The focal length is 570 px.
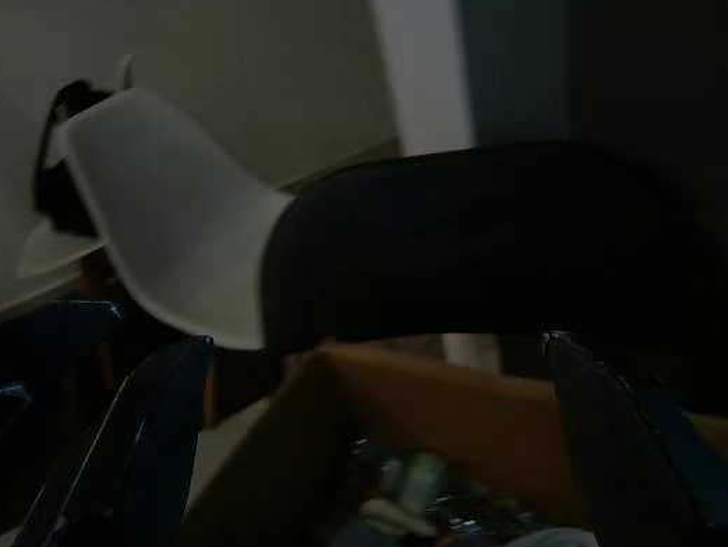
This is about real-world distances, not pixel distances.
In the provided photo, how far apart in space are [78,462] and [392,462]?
48.3 cm

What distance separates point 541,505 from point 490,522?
0.043 m

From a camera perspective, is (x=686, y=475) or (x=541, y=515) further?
(x=541, y=515)

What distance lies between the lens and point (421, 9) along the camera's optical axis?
21.04 inches

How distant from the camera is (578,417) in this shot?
96 millimetres

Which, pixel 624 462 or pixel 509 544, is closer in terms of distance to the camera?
pixel 624 462

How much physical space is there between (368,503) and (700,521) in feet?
1.502

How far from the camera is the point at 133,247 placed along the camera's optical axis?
0.927 meters

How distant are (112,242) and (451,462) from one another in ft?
2.168

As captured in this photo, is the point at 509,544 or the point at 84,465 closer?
the point at 84,465

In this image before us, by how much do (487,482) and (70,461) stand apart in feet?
1.517

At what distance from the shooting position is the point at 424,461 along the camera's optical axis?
50.7 centimetres

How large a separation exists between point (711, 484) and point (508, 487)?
435 mm

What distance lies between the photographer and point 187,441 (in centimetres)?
8.9

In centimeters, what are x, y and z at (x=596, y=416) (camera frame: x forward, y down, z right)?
(9.0, 2.2, 3.6)

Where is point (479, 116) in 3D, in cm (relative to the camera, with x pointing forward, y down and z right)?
(54.1, -14.9, 10.9)

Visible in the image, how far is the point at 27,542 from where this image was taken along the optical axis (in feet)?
0.207

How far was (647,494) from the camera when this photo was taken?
0.247 feet

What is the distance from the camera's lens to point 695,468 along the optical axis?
71 millimetres

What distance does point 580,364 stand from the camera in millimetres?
99

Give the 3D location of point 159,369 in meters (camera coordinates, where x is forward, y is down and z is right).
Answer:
(0.092, 0.016, -0.034)
